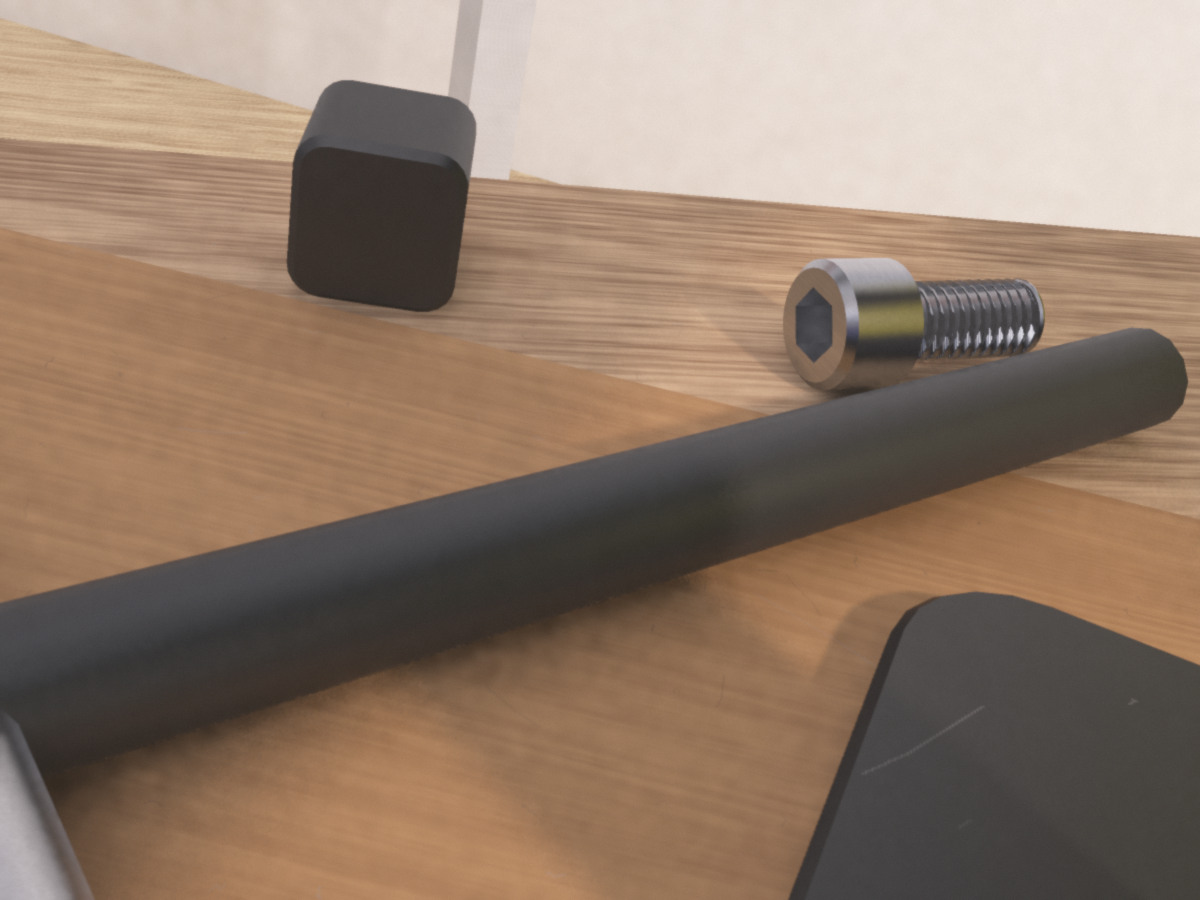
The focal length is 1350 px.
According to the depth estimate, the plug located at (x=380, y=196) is 301 mm from the camera.
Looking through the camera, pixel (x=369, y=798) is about 197 mm away.
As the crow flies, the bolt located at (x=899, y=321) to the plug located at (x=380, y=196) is 121 mm.
